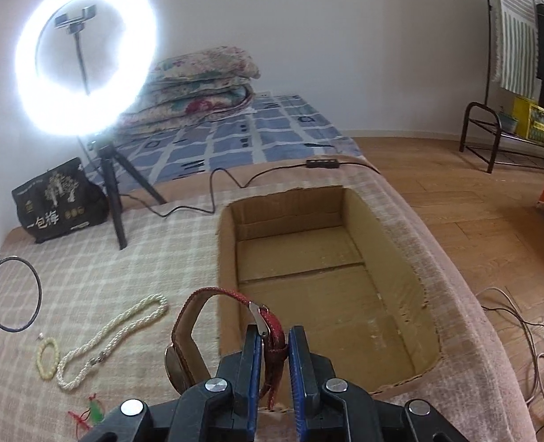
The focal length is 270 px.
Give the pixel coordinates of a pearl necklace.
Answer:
(113, 334)

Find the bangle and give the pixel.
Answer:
(13, 294)

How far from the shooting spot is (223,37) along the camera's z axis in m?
1.279

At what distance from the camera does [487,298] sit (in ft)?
1.975

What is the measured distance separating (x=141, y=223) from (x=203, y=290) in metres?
0.374

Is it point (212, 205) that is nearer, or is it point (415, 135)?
point (212, 205)

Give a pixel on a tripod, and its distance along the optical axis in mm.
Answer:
[115,214], 416 mm

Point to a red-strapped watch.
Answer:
(197, 334)

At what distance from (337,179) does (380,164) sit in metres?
0.976

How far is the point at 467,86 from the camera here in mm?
1437

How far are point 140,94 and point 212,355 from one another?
1.120 metres

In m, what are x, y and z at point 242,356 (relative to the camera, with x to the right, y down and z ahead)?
(-0.010, 0.048, 0.088)

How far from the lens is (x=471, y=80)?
140.0 centimetres

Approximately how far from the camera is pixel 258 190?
1.650ft

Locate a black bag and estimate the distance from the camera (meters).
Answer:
[55,207], 0.453 meters

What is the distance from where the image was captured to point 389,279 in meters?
0.261

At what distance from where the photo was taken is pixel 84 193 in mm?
459

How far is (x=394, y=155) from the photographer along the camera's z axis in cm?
144.1

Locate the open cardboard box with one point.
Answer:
[326, 281]

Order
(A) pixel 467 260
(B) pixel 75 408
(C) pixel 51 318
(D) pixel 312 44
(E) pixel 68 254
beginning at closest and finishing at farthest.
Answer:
(B) pixel 75 408 → (C) pixel 51 318 → (E) pixel 68 254 → (A) pixel 467 260 → (D) pixel 312 44

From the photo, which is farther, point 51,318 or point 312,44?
point 312,44

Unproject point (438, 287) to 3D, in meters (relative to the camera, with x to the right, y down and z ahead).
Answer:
(0.192, 0.070, 0.266)

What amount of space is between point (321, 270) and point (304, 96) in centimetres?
147.9
